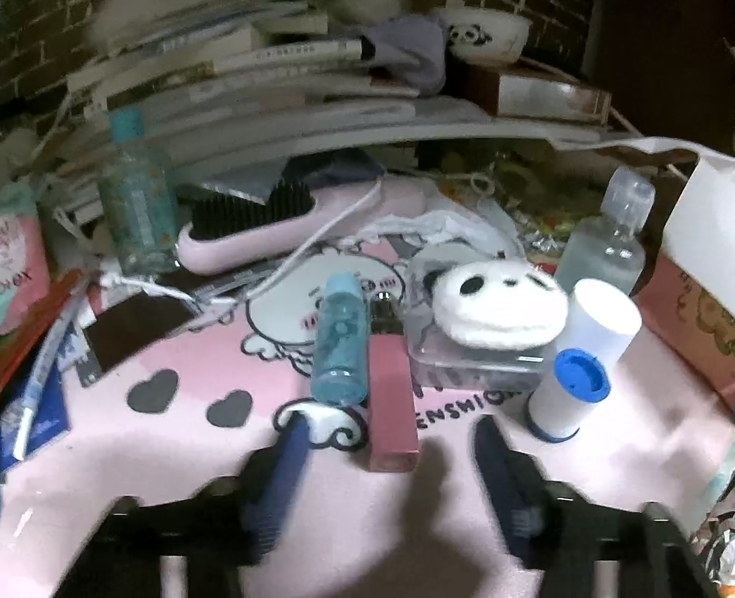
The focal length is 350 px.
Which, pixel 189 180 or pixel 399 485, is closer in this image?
pixel 399 485

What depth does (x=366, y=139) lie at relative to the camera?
246 mm

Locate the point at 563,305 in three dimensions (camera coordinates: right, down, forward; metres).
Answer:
(0.081, 0.001, 0.132)

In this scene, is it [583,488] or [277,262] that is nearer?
[583,488]

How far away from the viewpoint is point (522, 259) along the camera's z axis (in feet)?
0.808

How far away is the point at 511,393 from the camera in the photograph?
158 millimetres

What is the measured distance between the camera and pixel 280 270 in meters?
0.211

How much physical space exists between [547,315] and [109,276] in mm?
261

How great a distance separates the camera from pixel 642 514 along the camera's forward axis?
55 millimetres

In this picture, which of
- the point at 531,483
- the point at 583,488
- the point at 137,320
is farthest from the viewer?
the point at 137,320

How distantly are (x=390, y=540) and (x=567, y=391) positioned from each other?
0.088 meters

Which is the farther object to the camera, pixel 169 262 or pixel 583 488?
pixel 169 262

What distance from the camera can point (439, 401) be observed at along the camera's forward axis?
0.501 feet

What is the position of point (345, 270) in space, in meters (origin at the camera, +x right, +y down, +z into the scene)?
(-0.014, -0.018, 0.228)

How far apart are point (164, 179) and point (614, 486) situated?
301 millimetres

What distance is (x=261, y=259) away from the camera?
0.223 m

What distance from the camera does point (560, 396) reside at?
12.4 cm

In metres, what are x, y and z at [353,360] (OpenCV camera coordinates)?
(-0.006, 0.026, 0.146)

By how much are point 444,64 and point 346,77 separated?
11.2 centimetres

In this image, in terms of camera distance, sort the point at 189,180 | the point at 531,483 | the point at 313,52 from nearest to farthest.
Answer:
the point at 531,483 < the point at 189,180 < the point at 313,52

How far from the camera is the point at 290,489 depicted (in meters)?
0.091

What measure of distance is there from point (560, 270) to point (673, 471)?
0.135 metres

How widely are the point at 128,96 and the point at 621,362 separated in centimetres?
43.4
